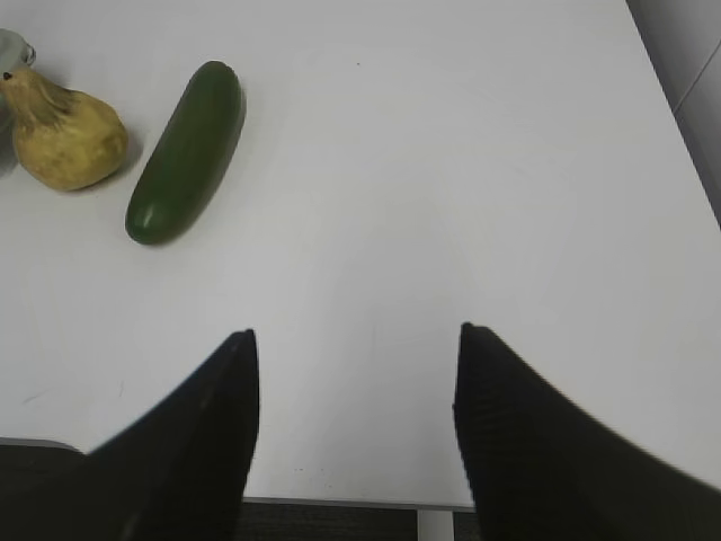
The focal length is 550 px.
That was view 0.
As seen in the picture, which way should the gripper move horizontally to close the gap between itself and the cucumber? Left
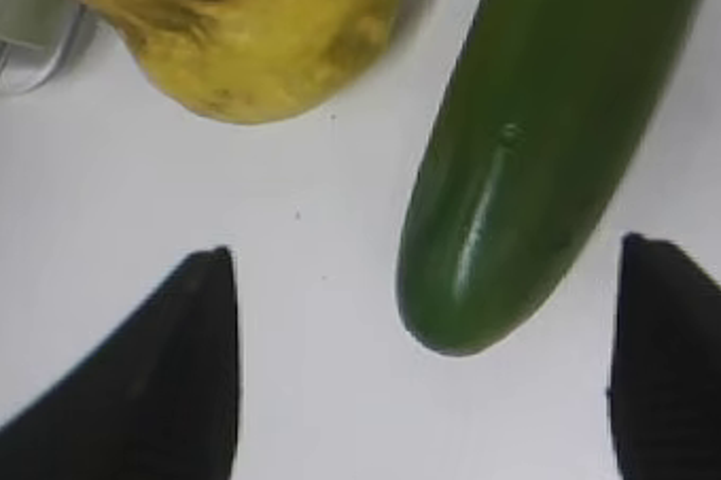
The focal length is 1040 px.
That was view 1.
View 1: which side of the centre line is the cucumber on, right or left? Right
